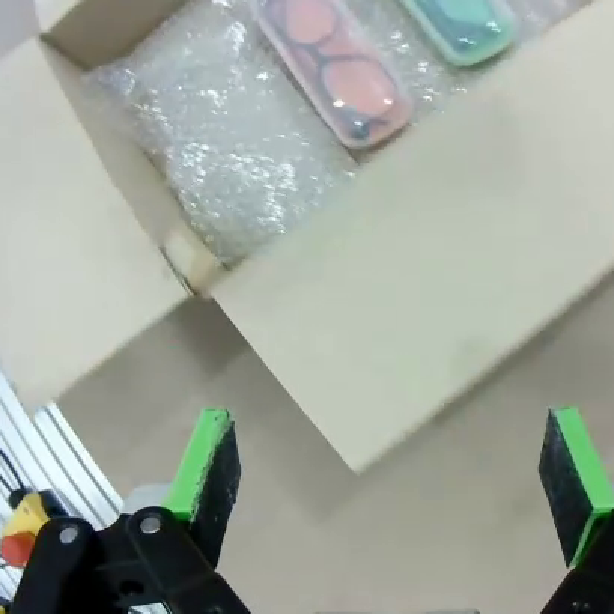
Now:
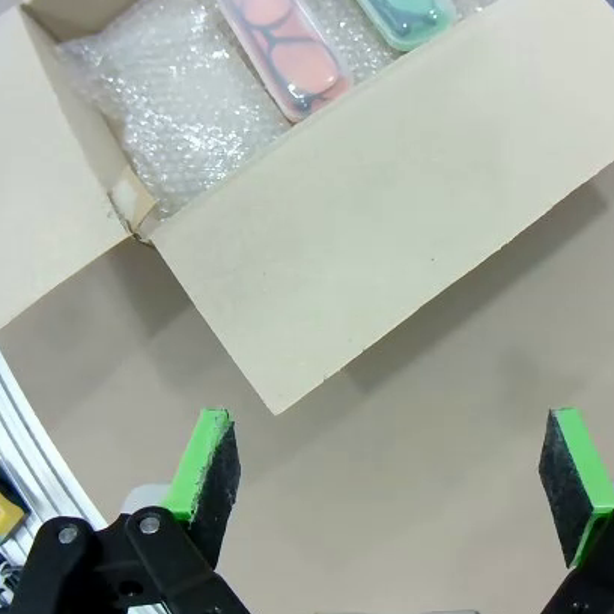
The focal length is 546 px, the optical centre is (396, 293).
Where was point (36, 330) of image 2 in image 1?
[88, 375]
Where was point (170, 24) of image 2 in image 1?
[206, 43]
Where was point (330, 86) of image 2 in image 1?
[388, 109]
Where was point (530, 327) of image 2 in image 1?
[603, 357]
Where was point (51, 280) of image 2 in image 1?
[109, 349]
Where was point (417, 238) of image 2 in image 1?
[500, 289]
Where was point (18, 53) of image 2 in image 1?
[43, 91]
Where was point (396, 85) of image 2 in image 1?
[468, 119]
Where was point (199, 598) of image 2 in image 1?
on the gripper
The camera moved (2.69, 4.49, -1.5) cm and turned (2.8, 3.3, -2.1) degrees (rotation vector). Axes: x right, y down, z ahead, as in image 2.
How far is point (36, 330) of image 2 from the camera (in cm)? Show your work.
In image 1: (88, 375)
Lens distortion: too large to triangulate
Depth by eye ~ 39.0 cm
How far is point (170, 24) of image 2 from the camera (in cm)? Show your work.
In image 1: (206, 43)
Lens distortion: too large to triangulate
Depth by eye ~ 41.0 cm
